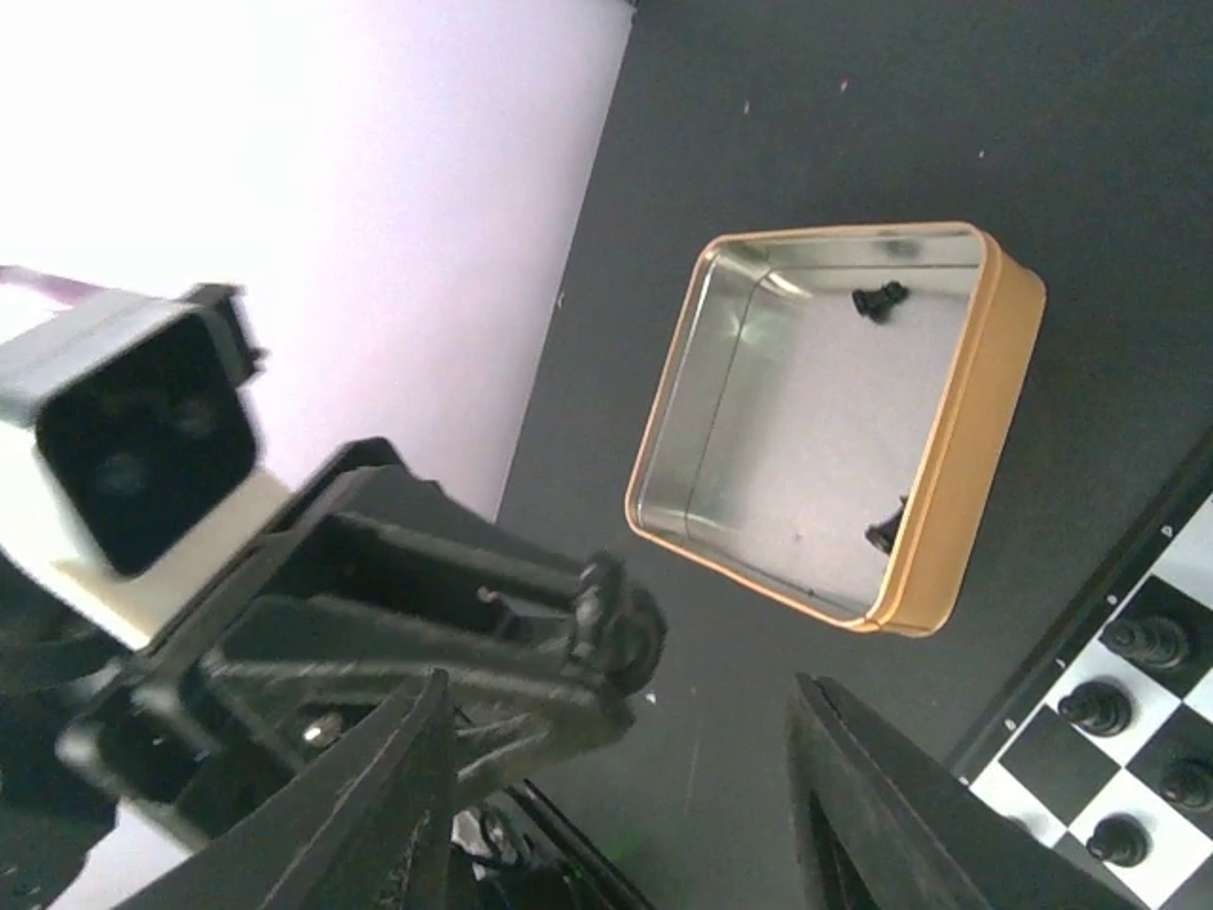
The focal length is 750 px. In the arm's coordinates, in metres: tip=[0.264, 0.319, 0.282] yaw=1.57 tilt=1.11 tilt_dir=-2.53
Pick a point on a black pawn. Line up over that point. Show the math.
Black pawn: at (1096, 709)
Spot straight below the gripper: (1200, 729)
Error right in the picture ~ -0.027 m
Error up in the picture ~ 0.007 m
Picture right, in the arm's axes = (cos(yaw), sin(yaw)) = (cos(1.57), sin(1.57)) = (0.001, 1.000)
Picture up, in the arm's axes = (-sin(yaw), cos(yaw)) = (-1.000, 0.001)
Move = error right * picture right + error up * picture up = -0.027 * (0.001, 1.000) + 0.007 * (-1.000, 0.001) = (-0.007, -0.027) m
Target = tip + move = (0.264, 0.319) + (-0.007, -0.027) = (0.257, 0.292) m
Length of the move = sqrt((-0.007)**2 + (-0.027)**2) = 0.028 m
Lined up before moving (within 0.02 m)? 0.028 >= 0.02, so no
